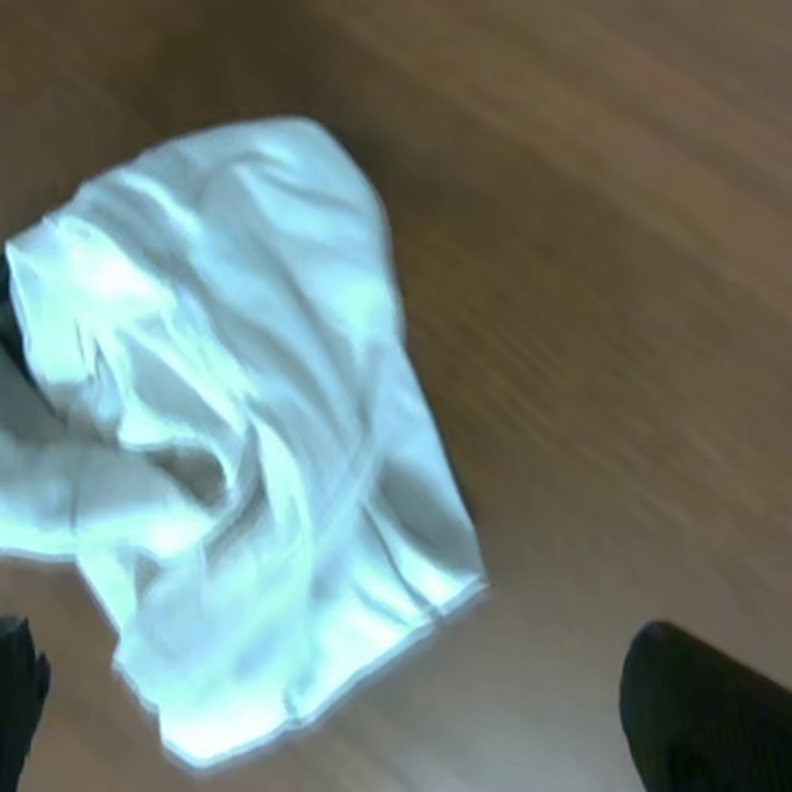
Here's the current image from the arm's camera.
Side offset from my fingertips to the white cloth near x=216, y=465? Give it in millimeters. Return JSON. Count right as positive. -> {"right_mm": -34}
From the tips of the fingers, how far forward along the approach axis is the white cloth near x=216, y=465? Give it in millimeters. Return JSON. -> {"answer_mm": 111}
